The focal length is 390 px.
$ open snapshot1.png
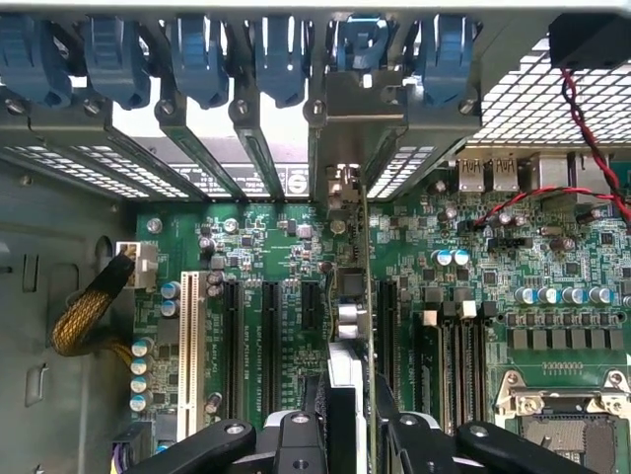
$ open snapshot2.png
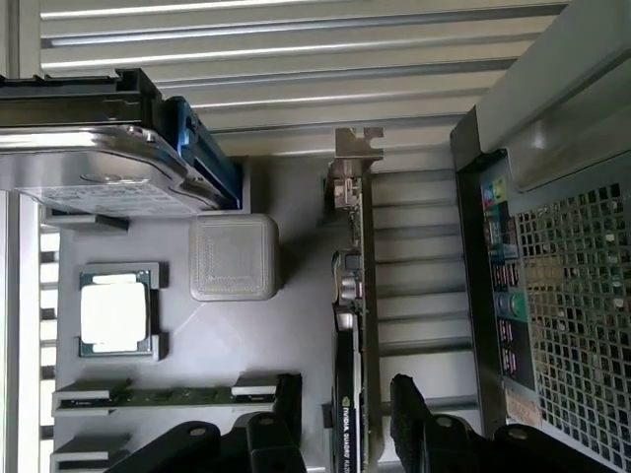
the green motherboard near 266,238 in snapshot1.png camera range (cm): 21.3
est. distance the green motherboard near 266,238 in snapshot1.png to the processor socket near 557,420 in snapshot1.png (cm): 18.3
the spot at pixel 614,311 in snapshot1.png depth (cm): 21.0
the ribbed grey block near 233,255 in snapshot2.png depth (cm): 12.6
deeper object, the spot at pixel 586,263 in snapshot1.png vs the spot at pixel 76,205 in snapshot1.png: spot at pixel 586,263 in snapshot1.png
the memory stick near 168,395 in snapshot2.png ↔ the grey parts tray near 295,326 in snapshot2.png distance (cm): 9.1
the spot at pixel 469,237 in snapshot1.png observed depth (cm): 21.4
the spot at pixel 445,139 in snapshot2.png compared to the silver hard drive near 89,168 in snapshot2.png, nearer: silver hard drive near 89,168 in snapshot2.png
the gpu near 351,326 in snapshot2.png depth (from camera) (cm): 18.9
